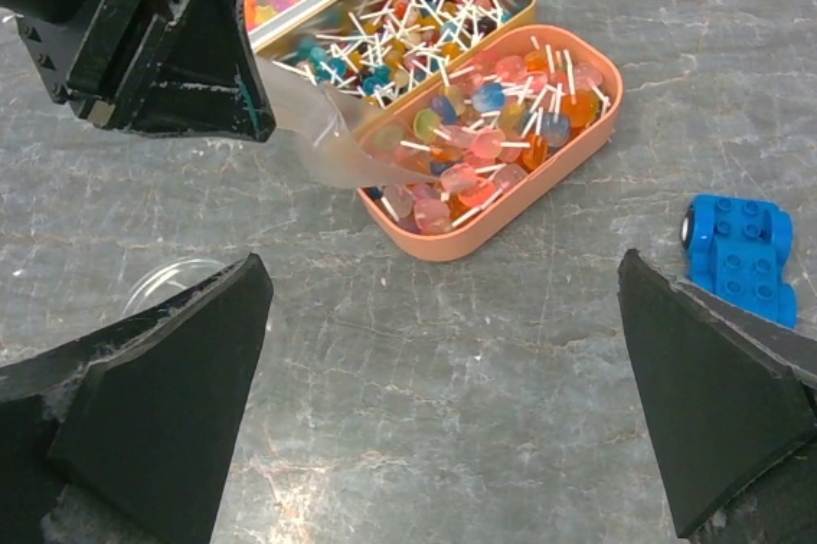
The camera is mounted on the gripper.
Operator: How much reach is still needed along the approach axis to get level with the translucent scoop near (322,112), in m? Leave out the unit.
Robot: 0.155
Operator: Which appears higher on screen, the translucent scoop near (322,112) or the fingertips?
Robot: the translucent scoop near (322,112)
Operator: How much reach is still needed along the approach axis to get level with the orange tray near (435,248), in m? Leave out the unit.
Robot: 0.136
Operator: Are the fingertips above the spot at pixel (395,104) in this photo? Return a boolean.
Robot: false
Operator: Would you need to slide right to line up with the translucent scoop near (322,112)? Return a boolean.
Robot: false
